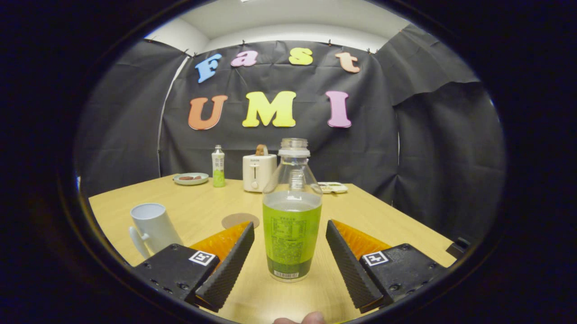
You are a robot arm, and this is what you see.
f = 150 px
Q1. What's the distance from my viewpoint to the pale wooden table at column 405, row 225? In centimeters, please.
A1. approx. 24.6 cm

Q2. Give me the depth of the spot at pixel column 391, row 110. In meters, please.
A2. approx. 0.741 m

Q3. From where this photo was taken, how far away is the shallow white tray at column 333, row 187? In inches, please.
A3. approx. 25.1 in

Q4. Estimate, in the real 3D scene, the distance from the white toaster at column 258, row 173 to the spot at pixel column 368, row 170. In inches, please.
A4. approx. 26.3 in

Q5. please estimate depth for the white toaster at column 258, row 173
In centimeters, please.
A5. approx. 57.3 cm

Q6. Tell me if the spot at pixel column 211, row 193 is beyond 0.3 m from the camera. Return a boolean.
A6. true

